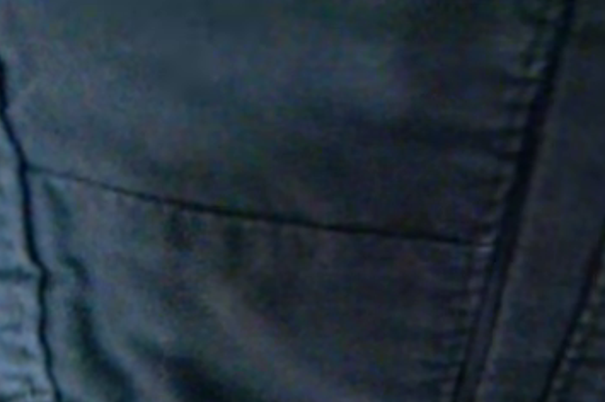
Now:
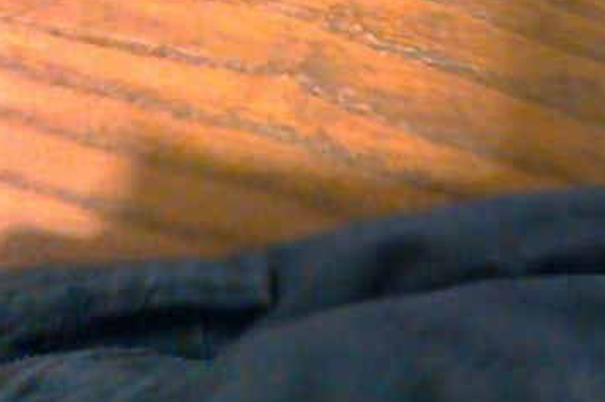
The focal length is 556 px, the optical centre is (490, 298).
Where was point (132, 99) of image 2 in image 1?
out of view
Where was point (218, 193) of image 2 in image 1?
out of view
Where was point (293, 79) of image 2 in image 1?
out of view
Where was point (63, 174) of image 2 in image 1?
out of view
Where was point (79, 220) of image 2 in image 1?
out of view
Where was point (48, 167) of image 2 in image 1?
out of view
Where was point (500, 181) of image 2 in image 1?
out of view
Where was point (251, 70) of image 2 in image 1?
out of view
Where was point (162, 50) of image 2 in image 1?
out of view
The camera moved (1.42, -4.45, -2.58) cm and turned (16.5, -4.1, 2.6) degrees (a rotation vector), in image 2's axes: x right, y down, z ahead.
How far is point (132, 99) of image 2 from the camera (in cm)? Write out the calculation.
Match in image 1: out of view, so can't triangulate
Depth ~ 10.2 cm
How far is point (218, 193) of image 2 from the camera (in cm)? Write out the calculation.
Match in image 1: out of view, so can't triangulate
Depth ~ 10.4 cm
